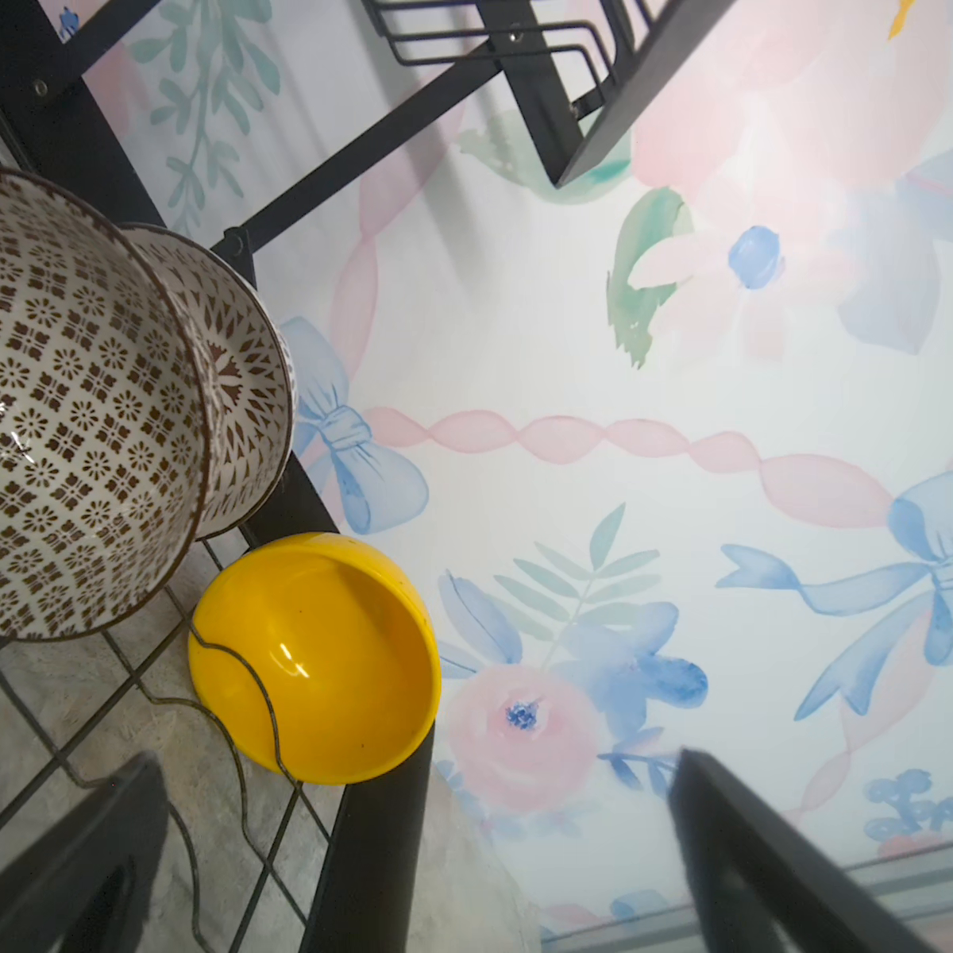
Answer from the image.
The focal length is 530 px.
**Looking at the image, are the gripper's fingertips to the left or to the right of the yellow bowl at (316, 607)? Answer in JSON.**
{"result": "right"}

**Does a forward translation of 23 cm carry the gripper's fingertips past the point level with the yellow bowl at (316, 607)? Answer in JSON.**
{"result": true}

